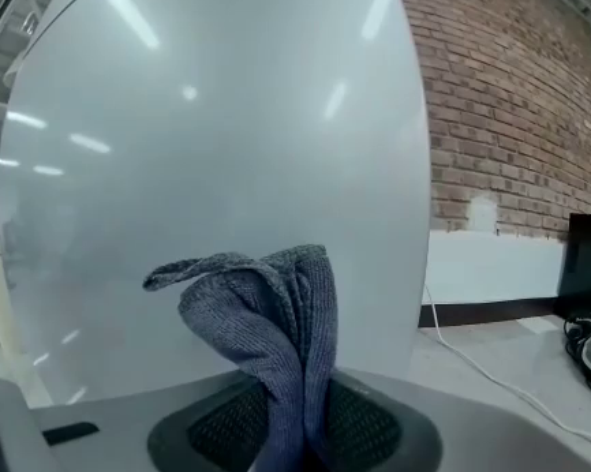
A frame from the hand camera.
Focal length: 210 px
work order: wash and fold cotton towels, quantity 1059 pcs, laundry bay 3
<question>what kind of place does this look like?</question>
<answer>it looks like an indoor room with a big glossy white panel and a partly exposed brick wall.</answer>
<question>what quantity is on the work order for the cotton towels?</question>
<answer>1059 pcs</answer>
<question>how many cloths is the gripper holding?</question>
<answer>it's holding one cloth.</answer>
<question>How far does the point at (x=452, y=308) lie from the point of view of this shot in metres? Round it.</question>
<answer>0.58 m</answer>
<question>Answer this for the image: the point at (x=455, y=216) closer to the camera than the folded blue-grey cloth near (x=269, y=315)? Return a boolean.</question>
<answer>False</answer>
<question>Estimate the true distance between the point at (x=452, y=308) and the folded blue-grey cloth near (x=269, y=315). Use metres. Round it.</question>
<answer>0.78 m</answer>
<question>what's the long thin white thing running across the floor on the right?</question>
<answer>a white cable</answer>
